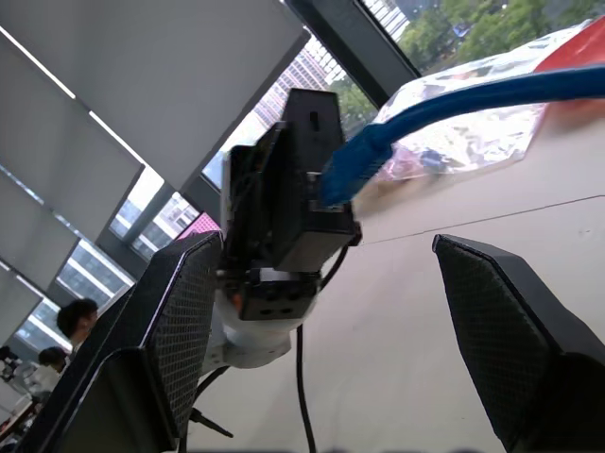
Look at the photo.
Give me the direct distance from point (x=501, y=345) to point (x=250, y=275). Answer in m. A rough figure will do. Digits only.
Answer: 0.12
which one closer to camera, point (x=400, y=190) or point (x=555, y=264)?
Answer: point (x=555, y=264)
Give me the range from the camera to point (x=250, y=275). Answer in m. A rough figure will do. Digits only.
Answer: 0.18
